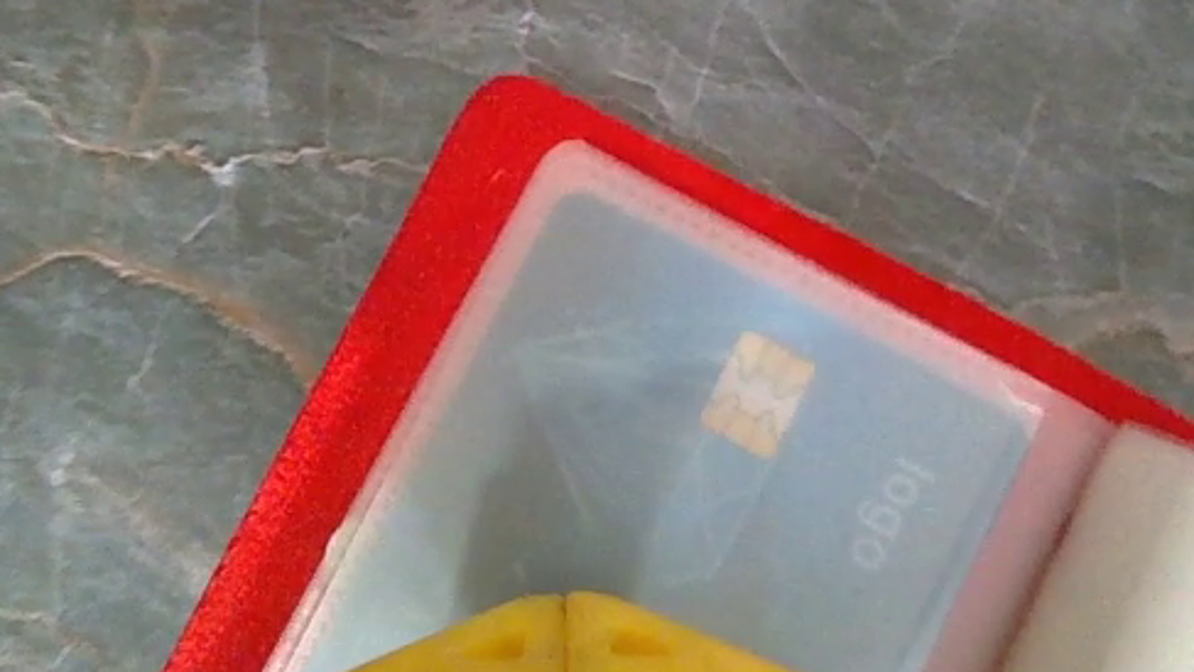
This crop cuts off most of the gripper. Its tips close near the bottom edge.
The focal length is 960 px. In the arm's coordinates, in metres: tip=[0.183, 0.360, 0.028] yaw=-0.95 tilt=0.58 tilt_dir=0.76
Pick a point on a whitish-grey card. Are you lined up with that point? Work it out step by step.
Whitish-grey card: pixel (758, 467)
Where the gripper would land: (583, 618)
Gap right in the picture ≈ 0.019 m
Gap up in the picture ≈ 0.017 m
Picture right, in the arm's axes = (cos(yaw), sin(yaw)) = (cos(-0.95), sin(-0.95)) = (0.582, -0.813)
Picture up, in the arm's axes = (-sin(yaw), cos(yaw)) = (0.813, 0.582)
Move = gap right · picture right + gap up · picture up = 0.019 · (0.582, -0.813) + 0.017 · (0.813, 0.582) = (0.025, -0.006) m
New position = tip + move = (0.183, 0.360) + (0.025, -0.006) = (0.208, 0.354) m
Distance to move = √(0.025² + (-0.006)²) = 0.026 m
Lined up (within 0.02 m)? 0.026 ≥ 0.02, so no
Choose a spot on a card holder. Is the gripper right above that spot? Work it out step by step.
Card holder: pixel (393, 342)
Where the gripper would land: (583, 618)
Gap right in the picture ≈ -0.020 m
Gap up in the picture ≈ 0.030 m
Picture right, in the arm's axes = (cos(yaw), sin(yaw)) = (cos(-0.95), sin(-0.95)) = (0.582, -0.813)
Picture up, in the arm's axes = (-sin(yaw), cos(yaw)) = (0.813, 0.582)
Move = gap right · picture right + gap up · picture up = -0.020 · (0.582, -0.813) + 0.030 · (0.813, 0.582) = (0.013, 0.034) m
New position = tip + move = (0.183, 0.360) + (0.013, 0.034) = (0.196, 0.394) m
Distance to move = √(0.013² + 0.034²) = 0.036 m
Lined up (within 0.02 m)? 0.036 ≥ 0.02, so no
